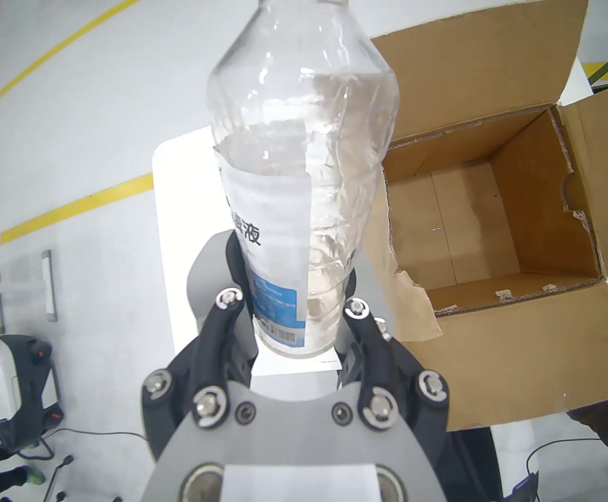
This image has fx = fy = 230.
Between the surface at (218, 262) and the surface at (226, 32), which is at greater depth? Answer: surface at (226, 32)
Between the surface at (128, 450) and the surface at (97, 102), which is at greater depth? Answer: surface at (97, 102)
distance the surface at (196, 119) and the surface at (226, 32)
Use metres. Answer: 0.56
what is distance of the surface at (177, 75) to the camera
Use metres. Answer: 1.30
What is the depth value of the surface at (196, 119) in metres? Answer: 1.26
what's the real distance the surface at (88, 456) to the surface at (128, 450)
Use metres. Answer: 0.37
